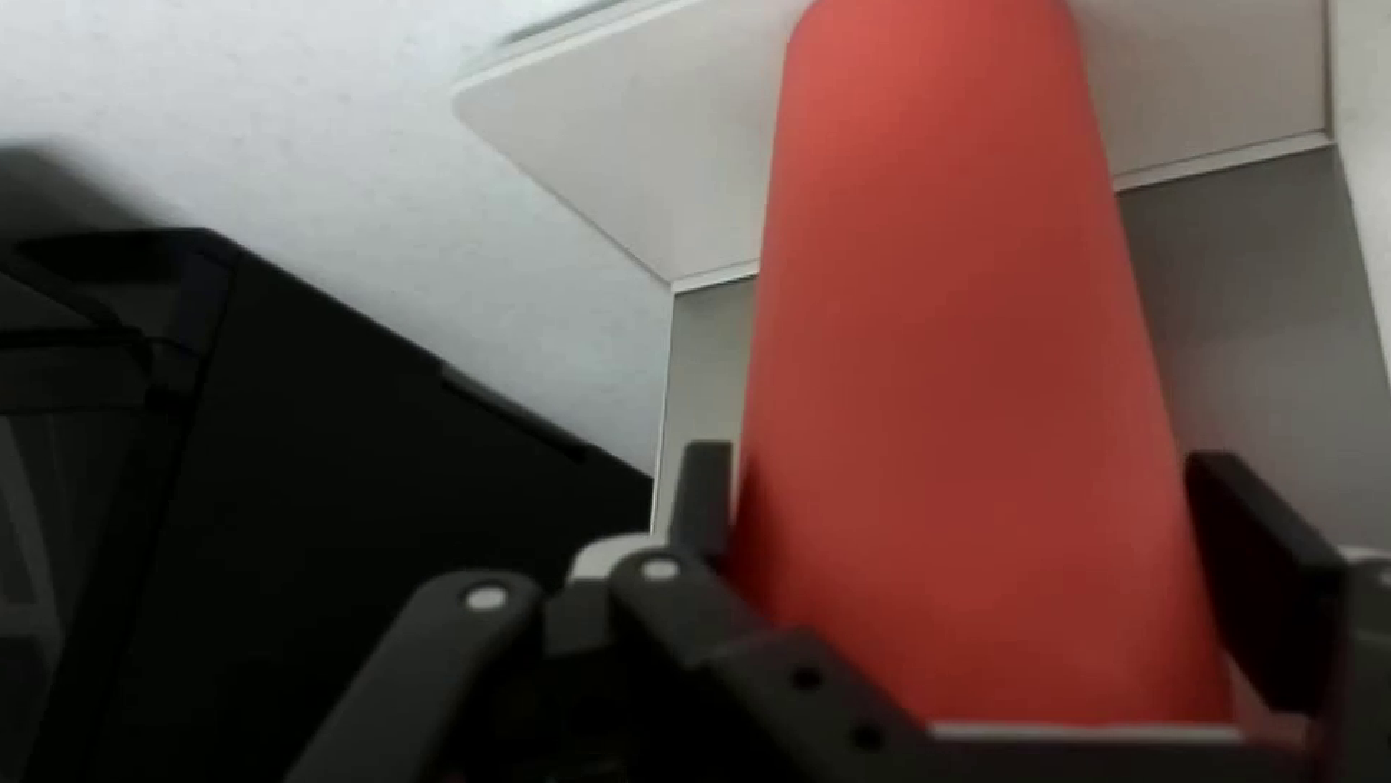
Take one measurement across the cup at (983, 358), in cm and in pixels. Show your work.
Actual size ≈ 6.5 cm
Opposite edges: (744, 413), (1144, 322)
Size in pixels = √((1144 - 744)² + (413 - 322)²) = 410 px
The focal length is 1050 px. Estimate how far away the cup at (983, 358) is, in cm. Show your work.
Distance from the camera = focal length × actual size / size in pixels = 1050 × 6.5 / 410 = 16.6 cm
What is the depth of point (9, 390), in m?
0.338
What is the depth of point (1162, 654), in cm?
13.3
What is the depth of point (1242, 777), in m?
0.091
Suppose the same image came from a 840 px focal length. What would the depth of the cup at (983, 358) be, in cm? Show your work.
Distance from the camera = focal length × actual size / size in pixels = 840 × 6.5 / 410 = 13.3 cm
